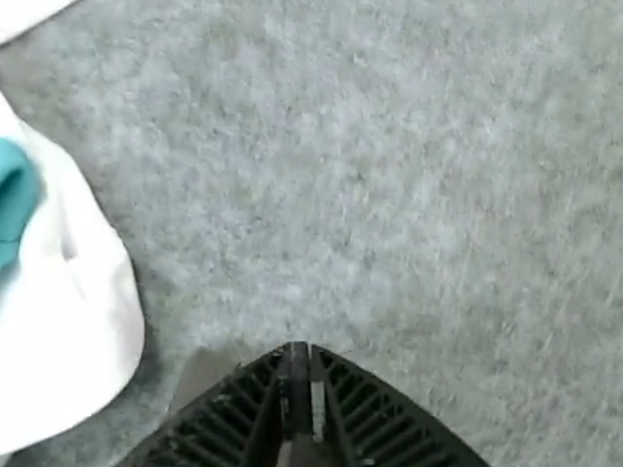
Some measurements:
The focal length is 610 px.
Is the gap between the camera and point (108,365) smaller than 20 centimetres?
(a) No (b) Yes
(b)
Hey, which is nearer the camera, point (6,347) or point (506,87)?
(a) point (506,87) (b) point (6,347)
(b)
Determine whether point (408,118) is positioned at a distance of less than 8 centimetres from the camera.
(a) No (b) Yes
(a)
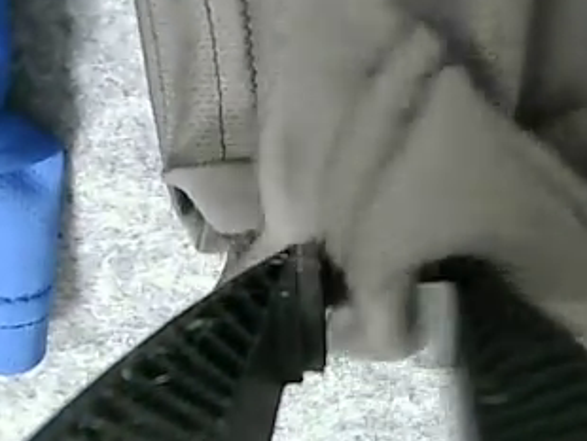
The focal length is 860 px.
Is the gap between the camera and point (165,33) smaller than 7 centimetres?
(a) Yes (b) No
(b)
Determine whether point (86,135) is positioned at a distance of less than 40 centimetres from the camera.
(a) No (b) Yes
(b)
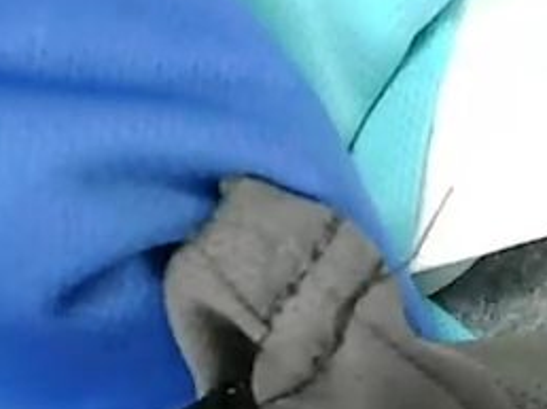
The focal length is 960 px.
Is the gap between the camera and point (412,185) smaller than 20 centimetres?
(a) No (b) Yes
(b)
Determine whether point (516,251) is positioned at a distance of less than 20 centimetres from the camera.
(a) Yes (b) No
(a)
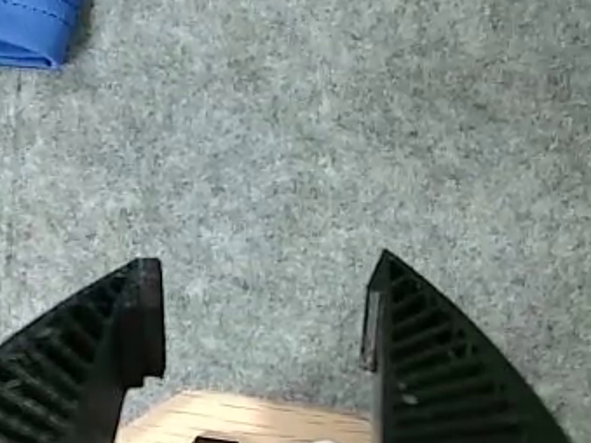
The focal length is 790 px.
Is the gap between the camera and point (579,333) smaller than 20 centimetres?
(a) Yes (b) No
(b)
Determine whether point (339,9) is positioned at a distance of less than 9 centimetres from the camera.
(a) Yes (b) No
(b)
